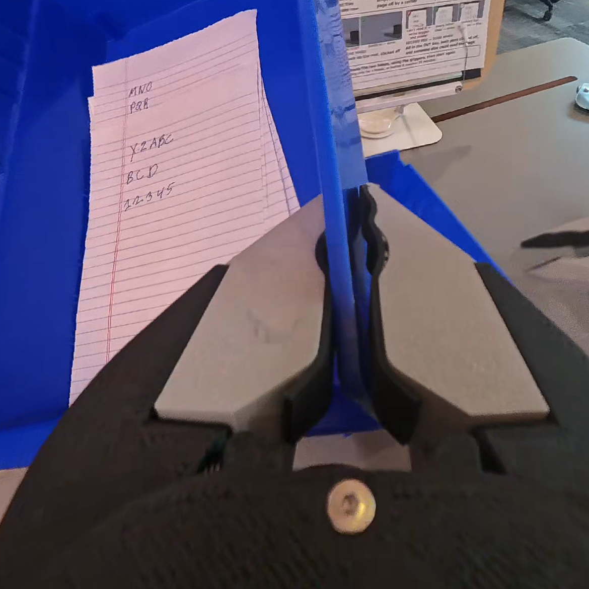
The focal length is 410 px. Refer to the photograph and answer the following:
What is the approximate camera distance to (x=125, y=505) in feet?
0.20

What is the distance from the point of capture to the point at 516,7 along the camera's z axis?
2.57 meters

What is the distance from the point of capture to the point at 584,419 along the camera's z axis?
6.2 cm

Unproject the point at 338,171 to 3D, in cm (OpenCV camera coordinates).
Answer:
(1.1, -3.1, 9.8)

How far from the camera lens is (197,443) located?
0.222 ft

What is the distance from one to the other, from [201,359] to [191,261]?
0.559 feet

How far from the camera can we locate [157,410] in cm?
7.2

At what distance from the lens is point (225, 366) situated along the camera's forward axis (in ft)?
0.25

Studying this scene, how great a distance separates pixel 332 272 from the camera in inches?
3.66

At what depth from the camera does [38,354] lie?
0.807ft

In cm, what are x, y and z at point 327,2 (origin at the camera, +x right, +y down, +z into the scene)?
(1.2, -10.7, 13.2)

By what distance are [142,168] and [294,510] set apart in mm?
260

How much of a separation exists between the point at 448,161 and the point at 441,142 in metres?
0.06

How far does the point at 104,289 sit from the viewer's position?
0.862 feet

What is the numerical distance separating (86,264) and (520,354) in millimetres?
262

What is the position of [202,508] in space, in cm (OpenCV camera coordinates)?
(-1.0, 2.5, 5.7)

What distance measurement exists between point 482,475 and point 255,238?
18.3 cm
